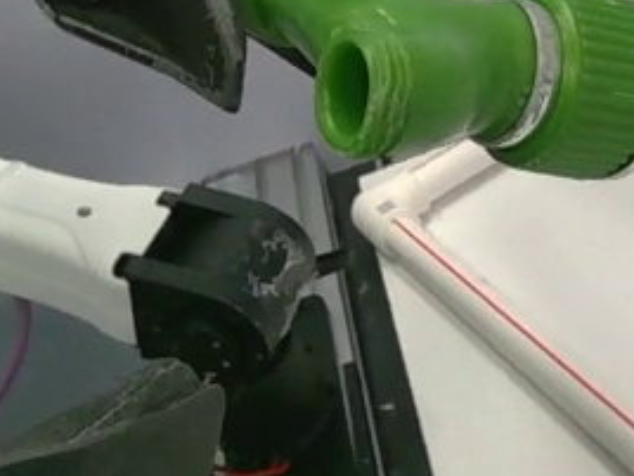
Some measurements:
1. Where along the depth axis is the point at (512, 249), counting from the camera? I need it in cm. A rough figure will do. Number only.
63
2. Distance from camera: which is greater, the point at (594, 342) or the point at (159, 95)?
point at (159, 95)
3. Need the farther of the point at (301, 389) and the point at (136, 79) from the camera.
point at (136, 79)
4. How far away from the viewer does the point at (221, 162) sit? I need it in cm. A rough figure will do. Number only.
82
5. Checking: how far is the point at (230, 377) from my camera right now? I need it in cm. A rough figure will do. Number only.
50
